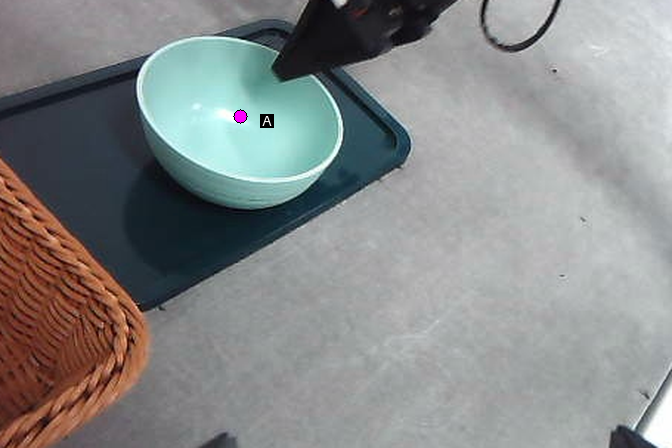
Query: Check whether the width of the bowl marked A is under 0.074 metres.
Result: no
